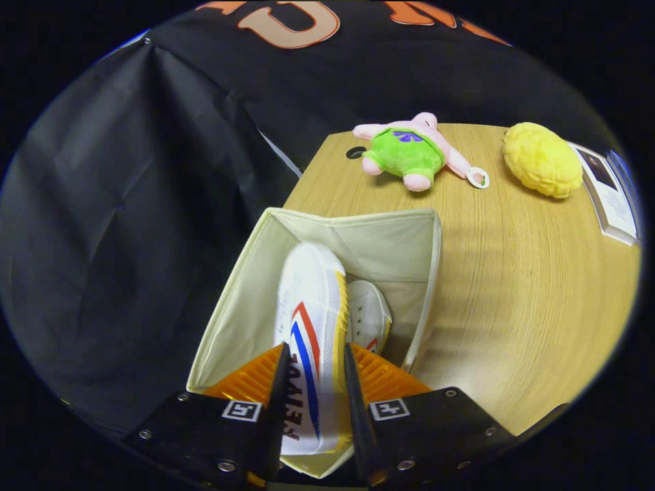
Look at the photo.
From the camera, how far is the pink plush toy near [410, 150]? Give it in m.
0.336

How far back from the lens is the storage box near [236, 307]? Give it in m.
0.221

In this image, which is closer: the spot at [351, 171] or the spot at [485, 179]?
spot at [485, 179]

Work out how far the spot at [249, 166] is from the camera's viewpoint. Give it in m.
0.888

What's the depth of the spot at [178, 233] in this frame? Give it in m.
0.682

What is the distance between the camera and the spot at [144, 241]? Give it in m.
0.575

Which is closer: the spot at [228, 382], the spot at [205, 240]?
spot at [228, 382]

